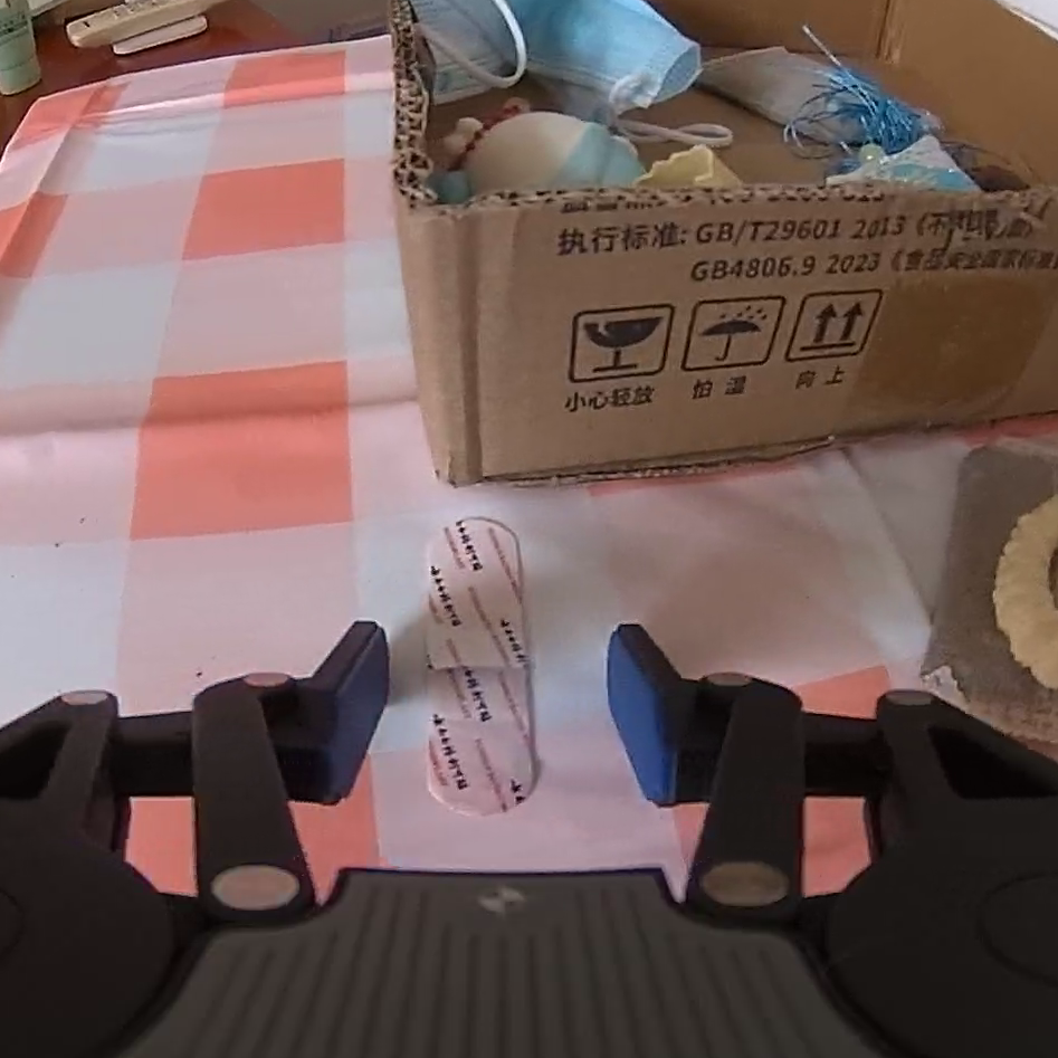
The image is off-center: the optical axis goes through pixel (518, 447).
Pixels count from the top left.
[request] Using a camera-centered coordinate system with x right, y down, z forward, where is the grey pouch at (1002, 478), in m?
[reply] 0.137, 0.009, 0.197
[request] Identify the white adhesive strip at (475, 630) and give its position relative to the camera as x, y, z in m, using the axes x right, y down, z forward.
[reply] -0.005, 0.039, 0.175
